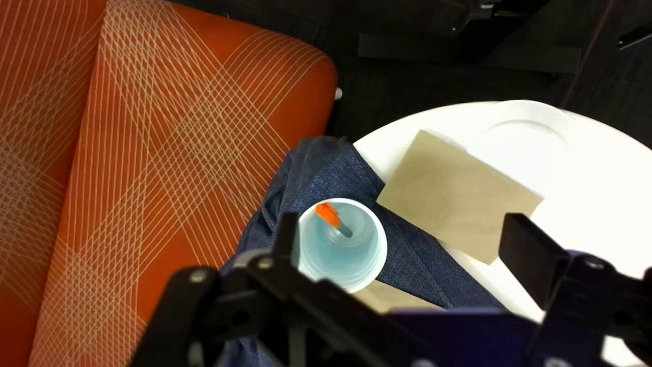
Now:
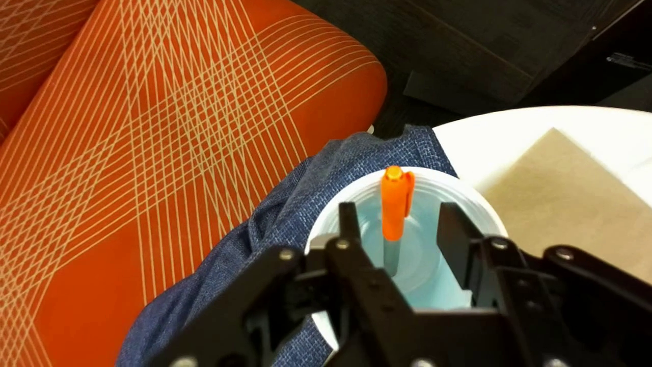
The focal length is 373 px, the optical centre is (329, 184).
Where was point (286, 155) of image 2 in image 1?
[273, 152]
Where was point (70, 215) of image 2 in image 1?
[133, 237]
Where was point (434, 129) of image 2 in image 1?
[354, 144]
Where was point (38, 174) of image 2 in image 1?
[100, 214]
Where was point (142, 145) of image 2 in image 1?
[167, 173]
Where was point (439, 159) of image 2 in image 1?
[360, 163]
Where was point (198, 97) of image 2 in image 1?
[195, 126]
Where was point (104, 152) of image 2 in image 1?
[141, 186]
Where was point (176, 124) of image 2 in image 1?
[186, 151]
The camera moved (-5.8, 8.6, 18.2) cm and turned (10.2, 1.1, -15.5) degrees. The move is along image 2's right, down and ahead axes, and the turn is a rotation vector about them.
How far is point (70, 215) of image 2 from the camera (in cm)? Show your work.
Same point in image 1: (133, 237)
Lens distortion: small
With the camera's turn undone = (133, 237) rotated by (-10.2, -1.1, 15.5) degrees = (101, 249)
Shift in y = 249 - 215 = 34 px
Pixels from centre = 249 - 184 = 65 px
Depth = (focal length × move down - pixels from centre × move ahead) / shift = (373 × 8.6 - 65 × 18.2) / 34 = (3207.8 - 1183) / 34 = 2024.8 / 34 = 59.6 cm
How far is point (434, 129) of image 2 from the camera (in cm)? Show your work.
Same point in image 1: (354, 144)
Lens distortion: small
With the camera's turn undone = (354, 144) rotated by (-10.2, -1.1, 15.5) degrees = (348, 217)
Shift in y = 217 - 129 = 88 px
Pixels from centre = 217 - 184 = 33 px
Depth = (focal length × move down - pixels from centre × move ahead) / shift = (373 × 8.6 - 33 × 18.2) / 88 = (3207.8 - 600.6) / 88 = 2607.2 / 88 = 29.6 cm
